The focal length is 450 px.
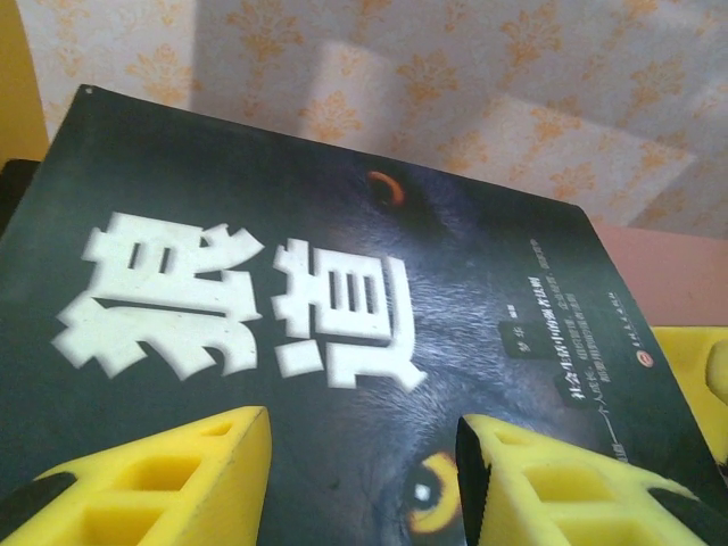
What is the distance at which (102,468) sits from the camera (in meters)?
0.070

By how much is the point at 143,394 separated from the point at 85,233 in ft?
0.161

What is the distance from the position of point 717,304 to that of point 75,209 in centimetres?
36.0

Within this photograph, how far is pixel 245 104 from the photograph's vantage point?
1.297 feet

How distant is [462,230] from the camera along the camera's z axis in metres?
0.168

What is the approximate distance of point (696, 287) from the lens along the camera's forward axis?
29.9 centimetres

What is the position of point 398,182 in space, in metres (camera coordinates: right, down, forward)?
(0.015, -0.035, 0.172)

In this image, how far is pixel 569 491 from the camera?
7.1 centimetres

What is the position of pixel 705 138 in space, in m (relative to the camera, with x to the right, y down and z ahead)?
(0.371, -0.145, 0.474)

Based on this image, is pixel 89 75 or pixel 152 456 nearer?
pixel 152 456

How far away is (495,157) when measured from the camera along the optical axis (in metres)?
0.467

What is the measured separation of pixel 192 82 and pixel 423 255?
0.317 meters

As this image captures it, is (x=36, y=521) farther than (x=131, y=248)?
No

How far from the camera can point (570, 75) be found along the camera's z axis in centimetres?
40.4

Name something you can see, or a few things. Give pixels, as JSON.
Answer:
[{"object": "cover", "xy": [364, 430]}]

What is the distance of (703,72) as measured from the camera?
41.5cm

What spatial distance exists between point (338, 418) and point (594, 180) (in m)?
0.501

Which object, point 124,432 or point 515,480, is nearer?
point 515,480
